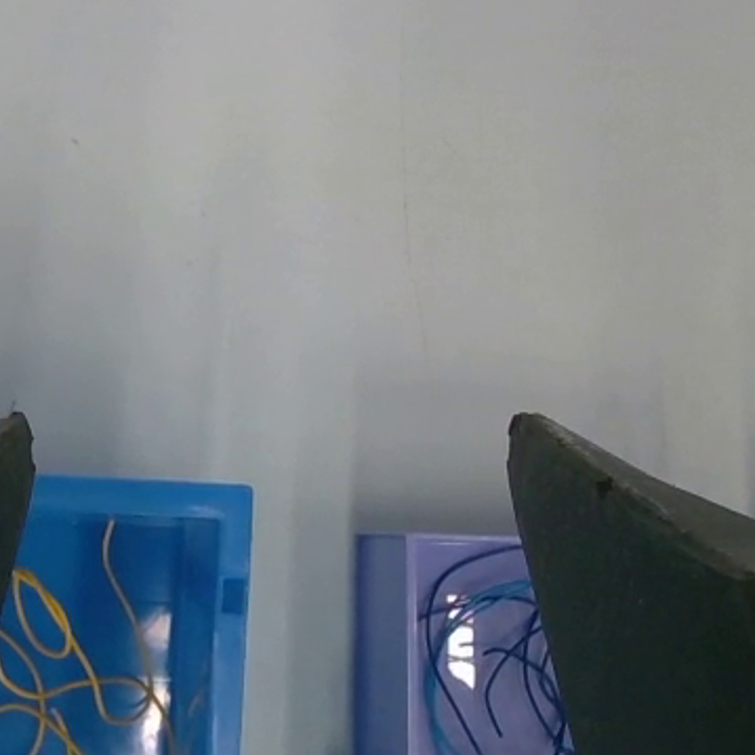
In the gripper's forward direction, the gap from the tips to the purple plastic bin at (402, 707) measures 1.0 cm.
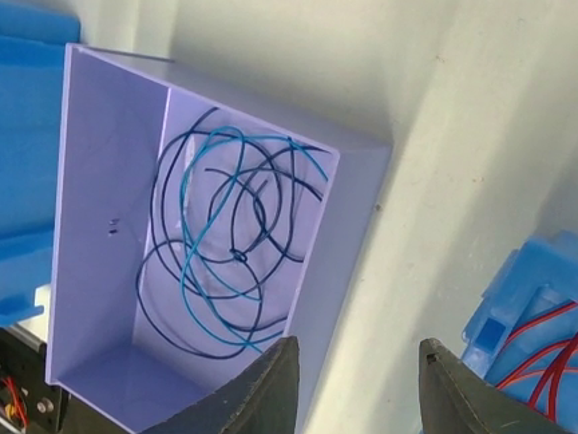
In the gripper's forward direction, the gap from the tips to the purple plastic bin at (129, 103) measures 20.8 cm.
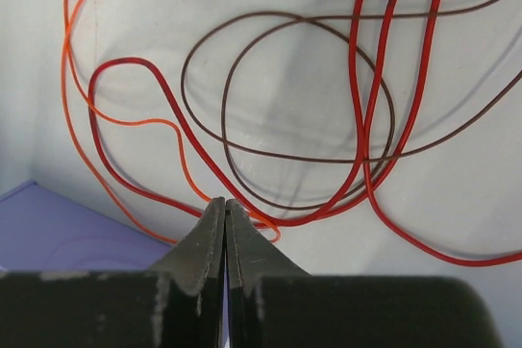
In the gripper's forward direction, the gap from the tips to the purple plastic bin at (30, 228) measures 2.9 cm.
